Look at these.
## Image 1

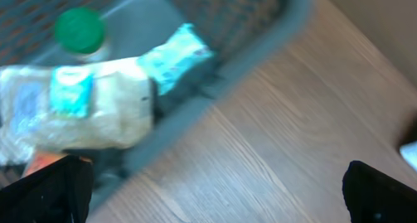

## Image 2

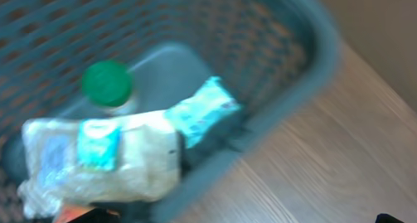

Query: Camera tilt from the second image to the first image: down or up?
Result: Down.
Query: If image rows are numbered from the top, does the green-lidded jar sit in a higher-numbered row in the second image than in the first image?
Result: Yes.
